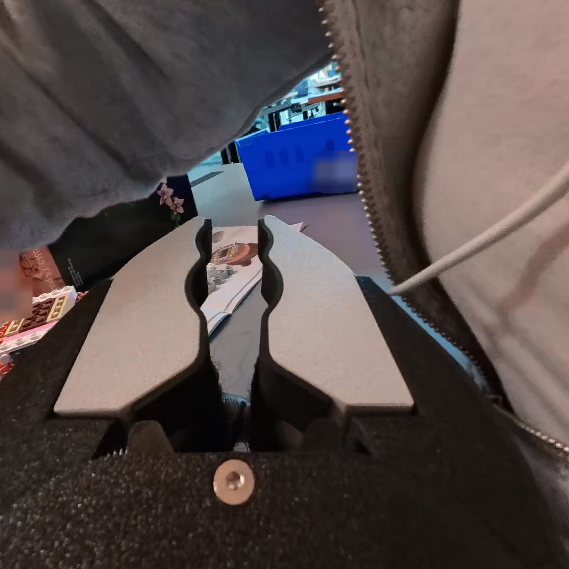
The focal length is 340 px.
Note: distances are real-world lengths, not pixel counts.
The vector from the spot at pixel [459, 82] to the spot at pixel [365, 141] has a length of 0.9 inches.
The Euclidean distance from the spot at pixel [135, 168] to the spot at pixel [482, 236] measures 4.3 inches.
The spot at pixel [556, 383] lies at roughly 3.2 inches from the camera.
The depth of the spot at pixel [482, 236] is 3.1 inches.
The distance from the spot at pixel [261, 30] to the spot at pixel [484, 355] is 4.8 inches.
Relative to the camera, the spot at pixel [365, 141] sits at a depth of 3.6 inches.
From the viewpoint of this photo, the spot at pixel [261, 30] is 4.2 inches away.
